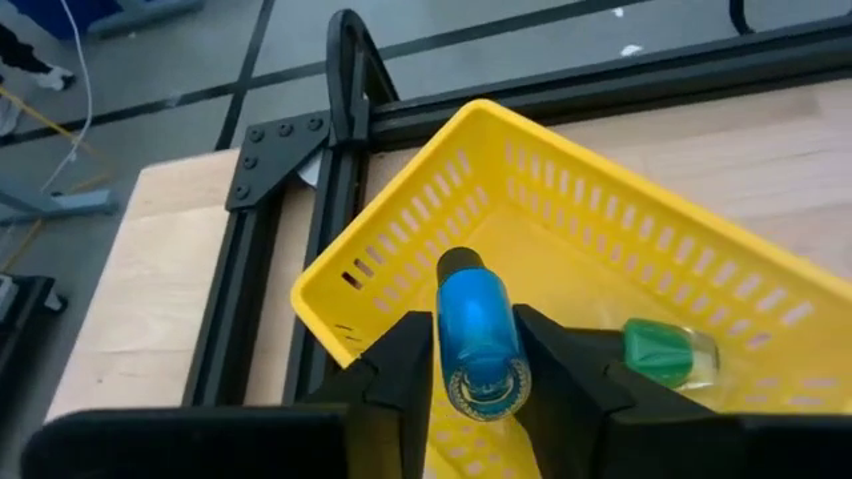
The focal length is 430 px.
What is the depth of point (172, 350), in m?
0.243
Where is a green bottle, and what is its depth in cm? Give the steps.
Location: (671, 355)
Edges: (623, 343), (718, 370)
Span in pixels = sqrt((718 - 623)**2 + (370 - 343)**2) = 99 px
Actual span ~ 3.8 cm
Distance = focal length * actual span / span in pixels = 430 * 3.8 / 99 = 16.5 cm
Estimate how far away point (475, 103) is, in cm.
18.2
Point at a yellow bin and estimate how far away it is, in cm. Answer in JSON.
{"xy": [386, 253], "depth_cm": 18.8}
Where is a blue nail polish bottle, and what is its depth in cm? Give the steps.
Location: (477, 337)
Edges: (439, 342), (515, 325)
Span in pixels = sqrt((515 - 439)**2 + (342 - 325)**2) = 78 px
Actual span ~ 1.7 cm
Distance = focal length * actual span / span in pixels = 430 * 1.7 / 78 = 9.4 cm
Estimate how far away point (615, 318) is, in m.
0.180
